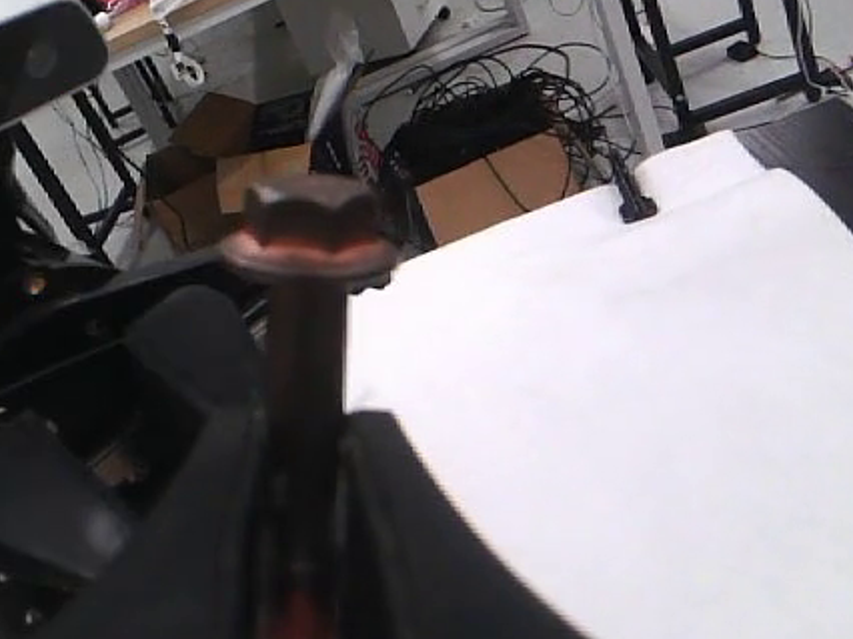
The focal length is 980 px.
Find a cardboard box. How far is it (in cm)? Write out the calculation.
Location: (529, 175)
Edges: (426, 218), (567, 159)
Apparent size = √((567 − 426)² + (218 − 159)²) = 153 px
True size ≈ 30.0 cm
Distance = focal length × true size ÷ apparent size = 980 × 30.0 ÷ 153 = 192.2 cm
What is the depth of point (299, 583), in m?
0.12
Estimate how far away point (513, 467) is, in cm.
49.7
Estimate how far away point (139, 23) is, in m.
1.71
